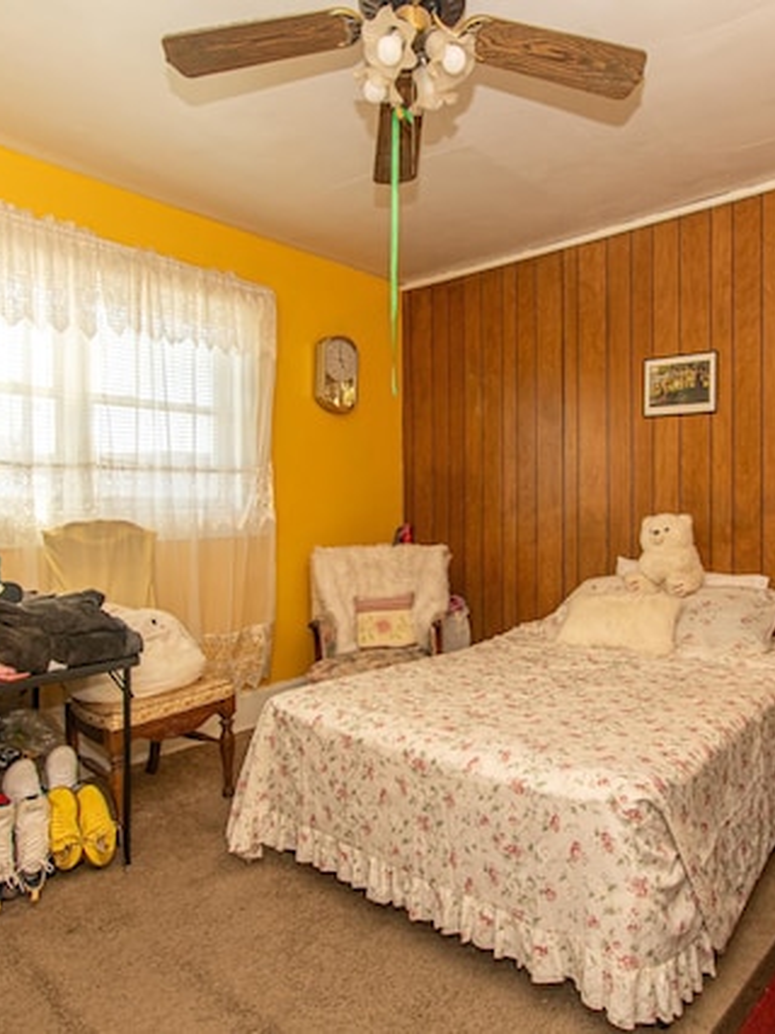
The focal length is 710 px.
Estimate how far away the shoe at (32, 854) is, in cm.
217.0
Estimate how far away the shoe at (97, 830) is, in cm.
230.9
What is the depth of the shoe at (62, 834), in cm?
225.4
